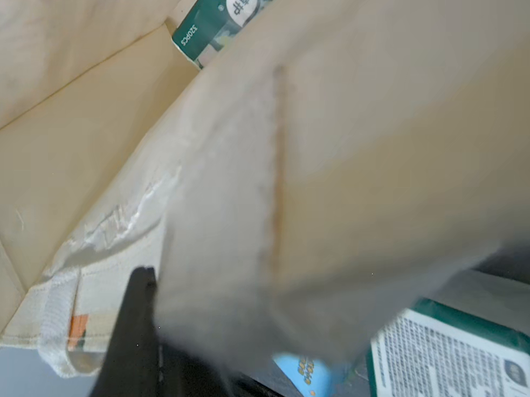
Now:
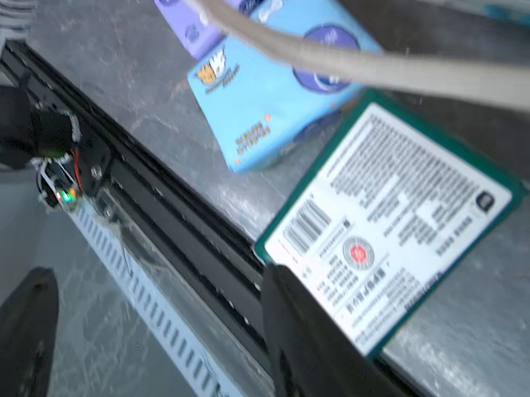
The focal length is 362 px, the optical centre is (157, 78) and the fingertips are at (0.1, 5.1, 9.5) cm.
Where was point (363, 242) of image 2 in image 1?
out of view
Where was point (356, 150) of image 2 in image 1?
[385, 347]
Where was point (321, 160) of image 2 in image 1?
[370, 368]
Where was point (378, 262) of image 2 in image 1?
out of view
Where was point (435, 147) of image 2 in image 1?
[439, 324]
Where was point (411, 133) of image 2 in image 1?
[414, 315]
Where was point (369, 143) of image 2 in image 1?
[390, 336]
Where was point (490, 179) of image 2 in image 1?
[503, 345]
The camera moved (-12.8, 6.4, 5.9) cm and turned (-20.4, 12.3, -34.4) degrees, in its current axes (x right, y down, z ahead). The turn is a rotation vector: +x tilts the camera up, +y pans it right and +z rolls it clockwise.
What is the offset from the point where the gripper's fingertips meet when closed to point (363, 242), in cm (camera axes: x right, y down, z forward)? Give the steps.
Match in image 1: out of view, so can't triangulate
Depth ≈ 22.3 cm
Right of the camera ≈ 12.7 cm
Down from the camera ≈ 9.5 cm
Offset = (right, down, depth) − fingertips = (12.7, 9.5, 22.3) − (0.1, 5.1, 9.5) = (12.6, 4.4, 12.8) cm
Between the fingers? no
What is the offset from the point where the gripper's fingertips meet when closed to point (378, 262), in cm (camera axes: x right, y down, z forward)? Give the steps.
Match in image 1: out of view, so can't triangulate
Depth ≈ 21.6 cm
Right of the camera ≈ 13.2 cm
Down from the camera ≈ 10.3 cm
Offset = (right, down, depth) − fingertips = (13.2, 10.3, 21.6) − (0.1, 5.1, 9.5) = (13.1, 5.2, 12.1) cm
Between the fingers? no
